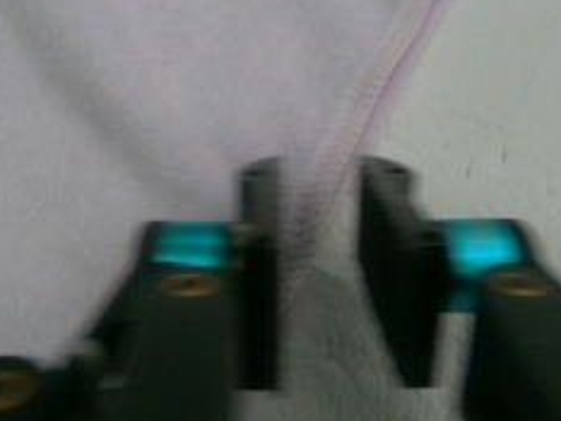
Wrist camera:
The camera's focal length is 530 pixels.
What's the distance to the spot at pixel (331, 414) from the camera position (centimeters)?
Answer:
10.3 cm
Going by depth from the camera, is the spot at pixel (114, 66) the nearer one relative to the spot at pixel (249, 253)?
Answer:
No
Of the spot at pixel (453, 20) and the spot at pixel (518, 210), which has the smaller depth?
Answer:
The spot at pixel (518, 210)
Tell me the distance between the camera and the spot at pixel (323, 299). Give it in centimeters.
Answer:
11.2 cm
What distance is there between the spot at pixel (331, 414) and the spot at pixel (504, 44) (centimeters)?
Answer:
10.7 cm
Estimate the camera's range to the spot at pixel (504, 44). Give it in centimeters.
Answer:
14.3 cm
